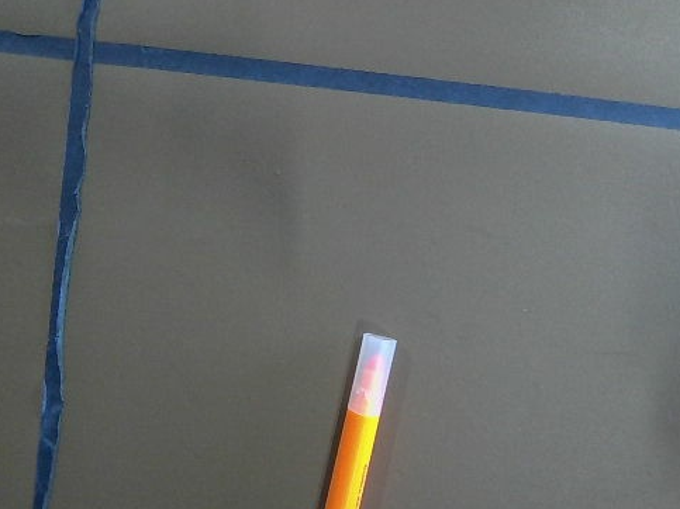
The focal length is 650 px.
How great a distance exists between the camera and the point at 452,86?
1.002ft

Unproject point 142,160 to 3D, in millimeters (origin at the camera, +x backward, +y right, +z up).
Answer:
(-306, -90, 43)

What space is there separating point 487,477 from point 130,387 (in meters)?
0.17

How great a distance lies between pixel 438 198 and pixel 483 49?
73 millimetres

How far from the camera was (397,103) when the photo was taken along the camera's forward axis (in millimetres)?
306

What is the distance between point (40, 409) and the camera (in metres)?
0.31

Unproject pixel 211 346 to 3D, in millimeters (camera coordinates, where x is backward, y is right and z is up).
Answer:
(-306, -59, -43)

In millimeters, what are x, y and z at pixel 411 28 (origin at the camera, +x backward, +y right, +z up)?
(-305, 33, 105)

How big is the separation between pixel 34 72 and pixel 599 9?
0.26 meters

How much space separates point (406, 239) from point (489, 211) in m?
0.04

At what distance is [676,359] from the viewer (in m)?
0.31

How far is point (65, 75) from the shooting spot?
0.31 metres

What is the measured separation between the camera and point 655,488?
1.005ft

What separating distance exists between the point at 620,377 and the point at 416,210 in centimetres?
12.7

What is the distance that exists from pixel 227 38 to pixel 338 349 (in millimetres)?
152

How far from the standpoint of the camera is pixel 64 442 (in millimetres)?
306

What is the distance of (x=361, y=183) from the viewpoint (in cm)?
30.6

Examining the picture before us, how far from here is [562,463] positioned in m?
0.31
